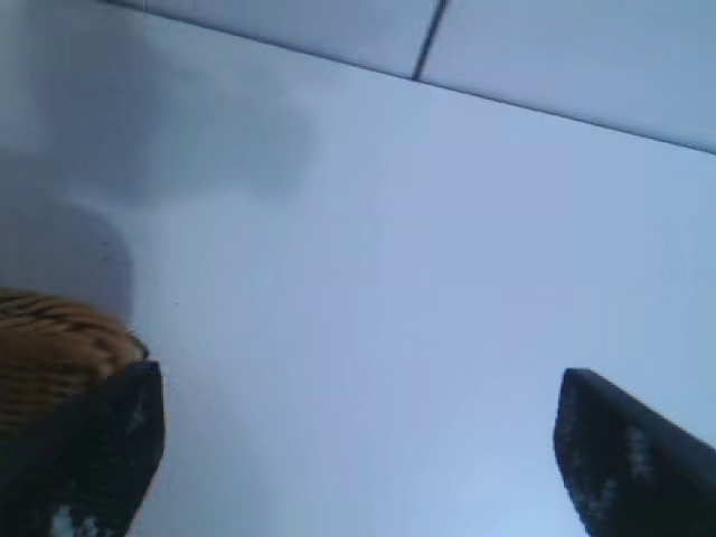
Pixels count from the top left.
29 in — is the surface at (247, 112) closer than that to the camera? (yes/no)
yes
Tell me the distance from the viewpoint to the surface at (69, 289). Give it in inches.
It's 12.3 in away.
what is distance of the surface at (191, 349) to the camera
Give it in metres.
I'd say 0.311 m.
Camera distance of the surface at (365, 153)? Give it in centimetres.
About 32.6 cm.
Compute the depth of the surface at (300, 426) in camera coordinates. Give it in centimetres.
About 30.9 cm from the camera.
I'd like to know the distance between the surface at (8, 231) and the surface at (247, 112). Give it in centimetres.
That's roughly 14.5 cm.
